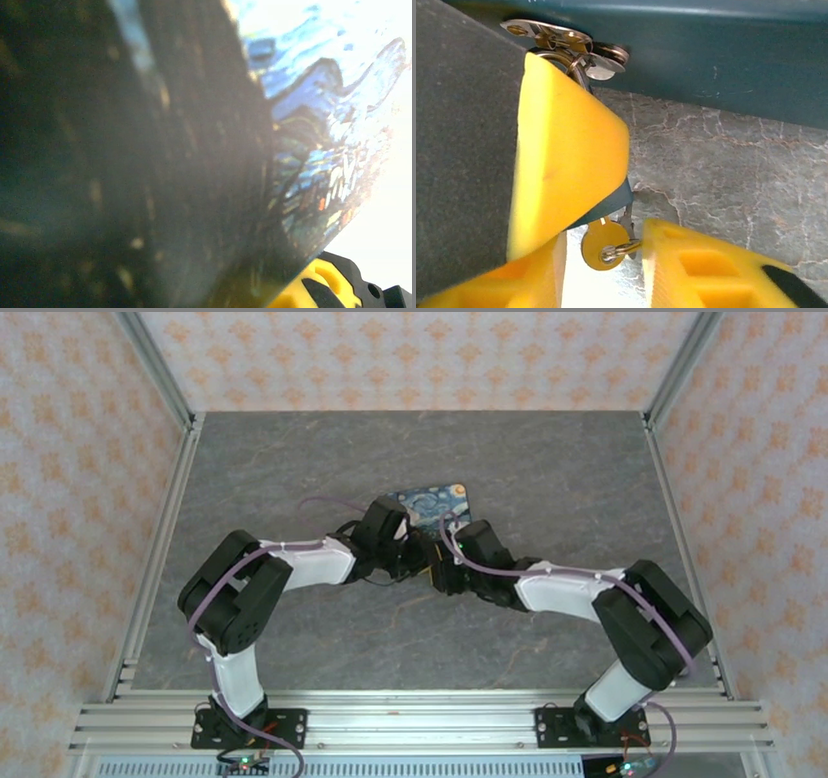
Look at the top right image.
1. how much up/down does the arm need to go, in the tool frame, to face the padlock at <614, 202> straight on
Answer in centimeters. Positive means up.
1.8
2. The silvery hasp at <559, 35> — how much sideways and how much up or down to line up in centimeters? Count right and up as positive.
(-1.1, 5.9)
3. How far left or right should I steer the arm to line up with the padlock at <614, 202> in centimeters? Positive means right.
0.2
